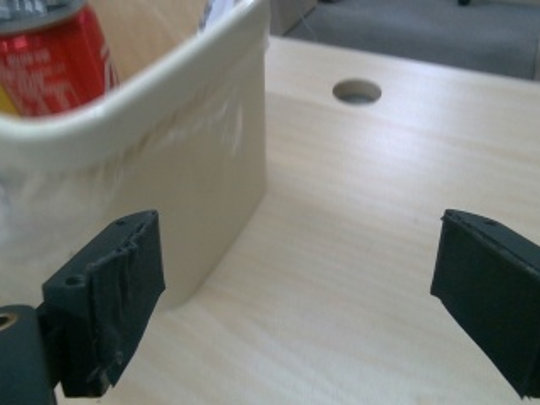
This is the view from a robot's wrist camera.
delta depth the point at column 287, row 287 vs the bin wall at column 194, row 169? Tell me briefly.
Answer: Approximately 46 millimeters.
Is the distance from the camera to the point at column 91, row 93 greater than the distance to the point at column 507, row 91? Answer yes or no.
Answer: no
distance camera the point at column 152, row 201
Answer in a sentence.
Answer: It's 172 millimeters away.
